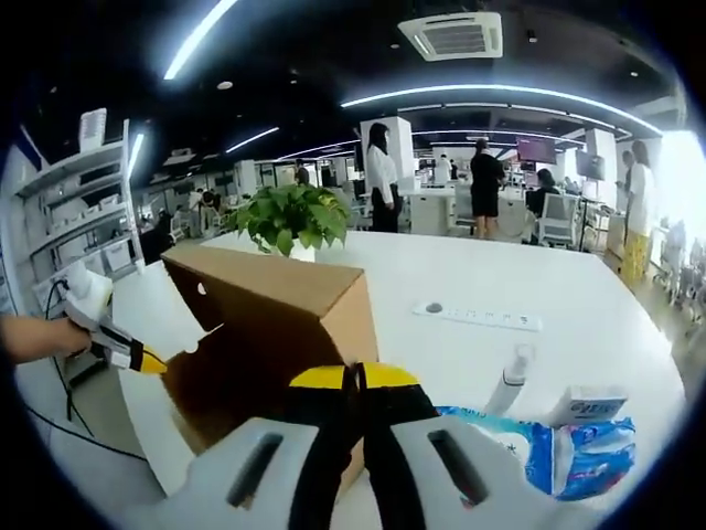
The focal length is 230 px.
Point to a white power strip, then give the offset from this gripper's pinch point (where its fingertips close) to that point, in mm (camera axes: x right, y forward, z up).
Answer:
(481, 318), offset (256, 298, -66)

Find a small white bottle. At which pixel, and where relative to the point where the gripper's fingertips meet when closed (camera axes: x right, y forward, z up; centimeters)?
(510, 377), offset (15.9, 6.1, -7.2)

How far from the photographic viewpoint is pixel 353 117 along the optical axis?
15.445 feet

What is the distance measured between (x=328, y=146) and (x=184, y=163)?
3.912m

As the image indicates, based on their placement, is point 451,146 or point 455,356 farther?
point 451,146

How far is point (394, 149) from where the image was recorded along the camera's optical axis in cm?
501.2

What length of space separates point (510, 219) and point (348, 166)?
4.181 metres

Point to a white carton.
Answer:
[590,405]

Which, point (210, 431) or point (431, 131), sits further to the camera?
point (431, 131)

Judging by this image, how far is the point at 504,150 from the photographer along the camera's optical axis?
13.821 ft

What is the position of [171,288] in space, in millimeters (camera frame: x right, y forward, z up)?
(-742, 726, -114)

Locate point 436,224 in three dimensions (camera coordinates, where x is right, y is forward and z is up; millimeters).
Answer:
(1103, 2962, 484)

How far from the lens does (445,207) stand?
9.910 ft

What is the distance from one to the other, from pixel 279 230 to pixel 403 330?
0.433 meters

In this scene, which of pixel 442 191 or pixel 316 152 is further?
pixel 316 152

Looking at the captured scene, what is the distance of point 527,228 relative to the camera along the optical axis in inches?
90.71

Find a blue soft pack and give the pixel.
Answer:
(552, 447)

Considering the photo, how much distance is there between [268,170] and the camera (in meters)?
5.401

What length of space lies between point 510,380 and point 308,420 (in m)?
0.238

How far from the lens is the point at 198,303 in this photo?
0.935 feet

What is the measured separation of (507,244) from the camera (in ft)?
2.704
